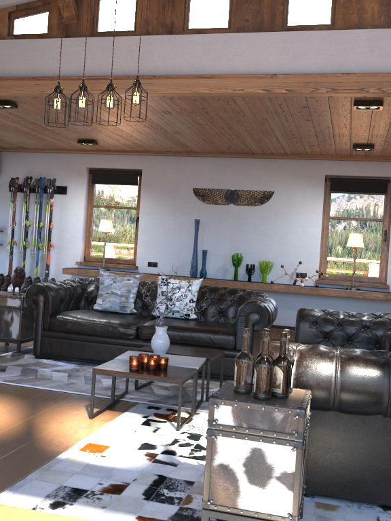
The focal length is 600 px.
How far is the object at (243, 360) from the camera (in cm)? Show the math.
Endpoints: (246, 327), (242, 393)
Real size ≈ 29.4 cm
Size in pixels = sqrt((246 - 242)^2 + (393 - 327)^2) = 66 px
Distance = focal length * real size / size in pixels = 600 * 29.4 / 66 = 267.3 cm
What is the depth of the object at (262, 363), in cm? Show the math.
Endpoints: (264, 328), (262, 400)
Real size ≈ 30.9 cm
Size in pixels = sqrt((264 - 262)^2 + (400 - 328)^2) = 72 px
Distance = focal length * real size / size in pixels = 600 * 30.9 / 72 = 257.5 cm
